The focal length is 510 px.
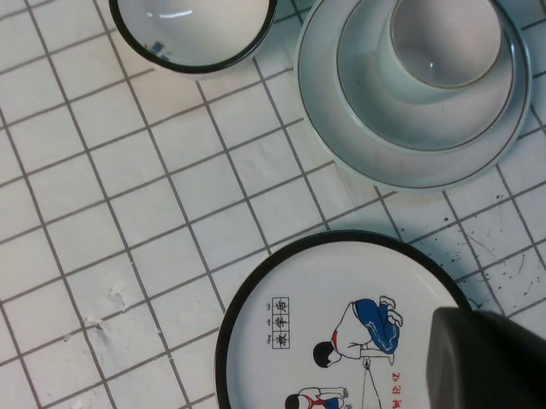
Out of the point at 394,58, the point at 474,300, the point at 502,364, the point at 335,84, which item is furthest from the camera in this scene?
the point at 474,300

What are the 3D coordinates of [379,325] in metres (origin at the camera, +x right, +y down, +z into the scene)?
(0.078, 0.089, 0.377)

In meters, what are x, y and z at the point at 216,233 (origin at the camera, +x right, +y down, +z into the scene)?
(-0.042, 0.022, 0.384)

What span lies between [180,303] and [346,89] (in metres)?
0.194

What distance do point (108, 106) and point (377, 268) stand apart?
0.774 feet

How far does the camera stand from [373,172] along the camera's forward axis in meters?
0.381

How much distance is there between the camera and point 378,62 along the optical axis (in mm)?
348

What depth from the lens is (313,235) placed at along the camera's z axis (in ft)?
1.196

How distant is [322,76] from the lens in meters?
0.386

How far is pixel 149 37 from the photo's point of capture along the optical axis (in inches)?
14.10

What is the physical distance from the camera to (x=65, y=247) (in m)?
0.375

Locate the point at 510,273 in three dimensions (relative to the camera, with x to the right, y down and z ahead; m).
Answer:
(0.182, 0.053, 0.393)

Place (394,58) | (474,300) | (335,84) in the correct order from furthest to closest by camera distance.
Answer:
(474,300), (335,84), (394,58)

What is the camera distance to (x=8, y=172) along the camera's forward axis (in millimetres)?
380

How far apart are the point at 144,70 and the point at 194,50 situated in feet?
0.146

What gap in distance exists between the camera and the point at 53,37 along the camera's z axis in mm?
395

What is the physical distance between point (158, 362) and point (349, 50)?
0.857 feet

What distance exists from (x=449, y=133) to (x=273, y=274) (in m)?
0.164

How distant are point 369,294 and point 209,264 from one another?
0.121 meters

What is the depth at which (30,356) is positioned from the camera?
36.4 centimetres

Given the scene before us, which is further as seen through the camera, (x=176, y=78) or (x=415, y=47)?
(x=176, y=78)

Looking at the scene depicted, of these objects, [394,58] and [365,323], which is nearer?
[394,58]

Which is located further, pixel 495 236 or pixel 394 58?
pixel 495 236
